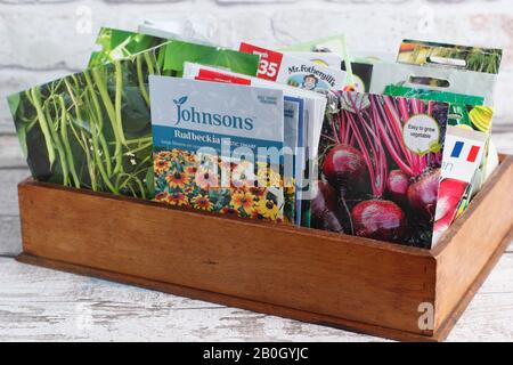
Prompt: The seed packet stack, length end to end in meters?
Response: 0.322 m.

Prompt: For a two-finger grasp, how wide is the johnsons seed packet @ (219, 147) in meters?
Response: 0.108 m.

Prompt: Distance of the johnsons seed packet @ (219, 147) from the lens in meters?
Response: 0.989 m.

